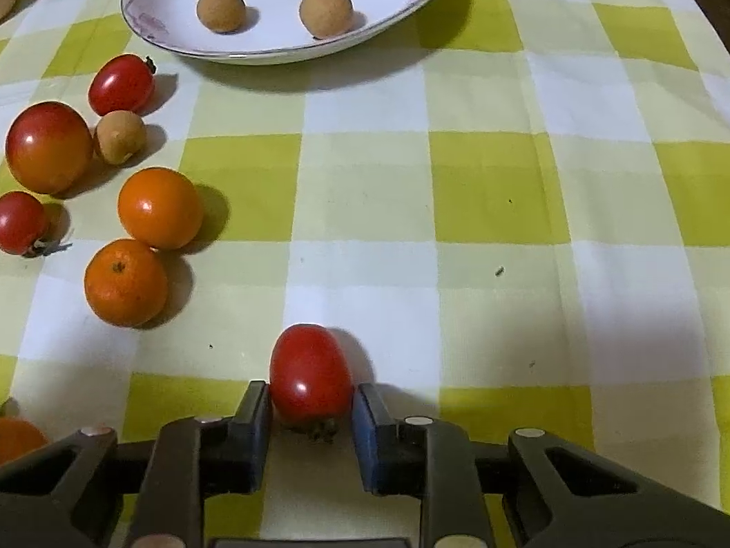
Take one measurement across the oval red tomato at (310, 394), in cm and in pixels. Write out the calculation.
Physical size ~ 3.2 cm
Edges: (310, 324), (310, 435)
Size in pixels = 435 - 324 = 111 px
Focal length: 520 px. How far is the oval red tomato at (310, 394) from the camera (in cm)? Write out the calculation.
Distance from the camera = focal length * physical size / size in pixels = 520 * 3.2 / 111 = 15.0 cm
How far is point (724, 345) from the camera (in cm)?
15.5
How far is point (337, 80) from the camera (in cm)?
23.7
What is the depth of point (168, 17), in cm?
25.8
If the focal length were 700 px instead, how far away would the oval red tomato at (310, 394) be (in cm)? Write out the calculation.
Distance from the camera = focal length * physical size / size in pixels = 700 * 3.2 / 111 = 20.2 cm
